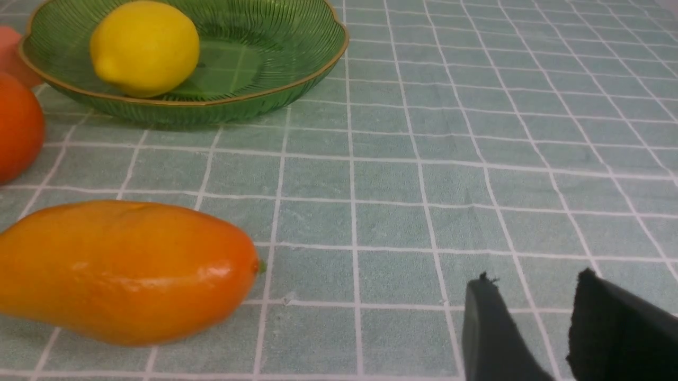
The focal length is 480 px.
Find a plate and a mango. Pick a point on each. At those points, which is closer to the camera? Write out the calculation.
Plate: at (296, 59), depth ~ 42.2 cm
Mango: at (121, 270), depth ~ 19.0 cm
Compare the depths: 19.0 < 42.2
Answer: mango
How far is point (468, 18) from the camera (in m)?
0.538
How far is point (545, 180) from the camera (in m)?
0.338
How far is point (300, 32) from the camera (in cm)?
43.8
